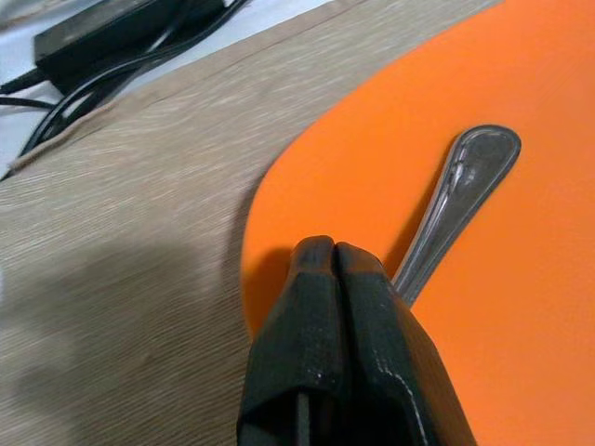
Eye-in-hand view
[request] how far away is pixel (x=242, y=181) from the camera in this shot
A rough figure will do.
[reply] 6 inches
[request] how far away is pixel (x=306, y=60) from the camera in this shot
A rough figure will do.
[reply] 8 inches
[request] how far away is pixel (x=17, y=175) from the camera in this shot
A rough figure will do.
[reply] 8 inches
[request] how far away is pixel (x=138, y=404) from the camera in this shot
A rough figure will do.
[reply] 4 inches
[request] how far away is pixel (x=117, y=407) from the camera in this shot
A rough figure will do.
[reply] 5 inches
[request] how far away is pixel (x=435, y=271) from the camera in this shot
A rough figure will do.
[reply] 5 inches
